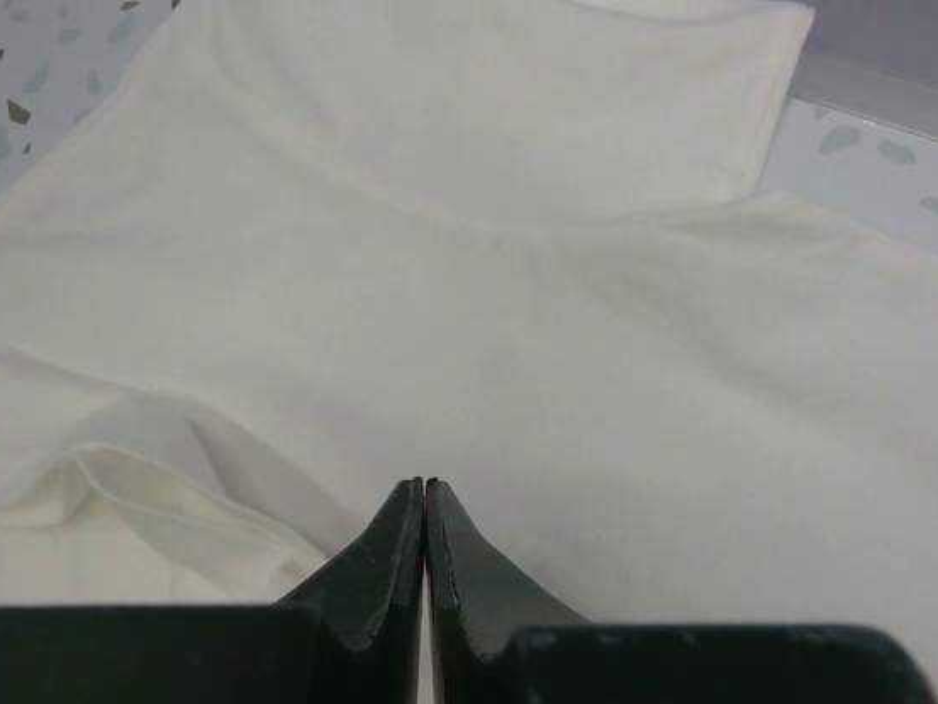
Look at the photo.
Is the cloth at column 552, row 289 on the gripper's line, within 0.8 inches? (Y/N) N
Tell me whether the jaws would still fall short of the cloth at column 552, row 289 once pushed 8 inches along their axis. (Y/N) N
